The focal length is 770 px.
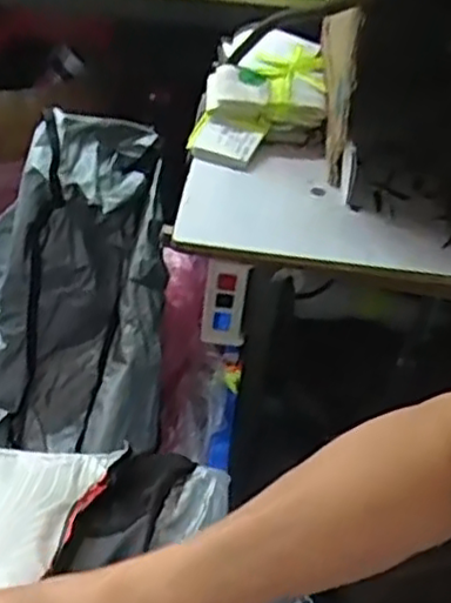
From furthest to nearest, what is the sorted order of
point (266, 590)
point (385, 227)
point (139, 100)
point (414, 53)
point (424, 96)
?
point (139, 100) > point (424, 96) > point (414, 53) > point (385, 227) > point (266, 590)

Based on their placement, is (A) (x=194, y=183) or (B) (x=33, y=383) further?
(B) (x=33, y=383)

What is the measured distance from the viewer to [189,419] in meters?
0.892

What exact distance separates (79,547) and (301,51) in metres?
0.655

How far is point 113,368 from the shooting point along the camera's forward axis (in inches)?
32.71

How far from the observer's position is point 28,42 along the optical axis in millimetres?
1142

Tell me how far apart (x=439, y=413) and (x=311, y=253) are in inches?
12.89

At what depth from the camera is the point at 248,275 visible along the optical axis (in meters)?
0.804

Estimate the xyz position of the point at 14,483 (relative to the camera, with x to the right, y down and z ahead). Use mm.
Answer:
(-140, 120, 492)

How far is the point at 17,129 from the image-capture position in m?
1.120

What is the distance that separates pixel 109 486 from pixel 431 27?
54.0cm

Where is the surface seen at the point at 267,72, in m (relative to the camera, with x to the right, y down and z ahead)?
(0.044, -0.241, 0.851)

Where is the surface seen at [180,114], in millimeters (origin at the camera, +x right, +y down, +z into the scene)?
(-69, -276, 1181)

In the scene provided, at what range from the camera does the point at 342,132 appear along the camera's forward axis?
735mm

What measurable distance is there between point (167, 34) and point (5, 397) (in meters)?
0.501

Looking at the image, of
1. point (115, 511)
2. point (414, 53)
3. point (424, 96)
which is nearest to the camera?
point (115, 511)

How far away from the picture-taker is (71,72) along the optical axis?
1.175 metres

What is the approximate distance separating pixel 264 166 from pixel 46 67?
0.540m

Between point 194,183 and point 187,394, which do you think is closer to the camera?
point 194,183

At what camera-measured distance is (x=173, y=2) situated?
95.9cm

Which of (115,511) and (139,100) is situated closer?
(115,511)

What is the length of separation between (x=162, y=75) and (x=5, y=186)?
268 mm

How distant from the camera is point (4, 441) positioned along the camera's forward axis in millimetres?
856
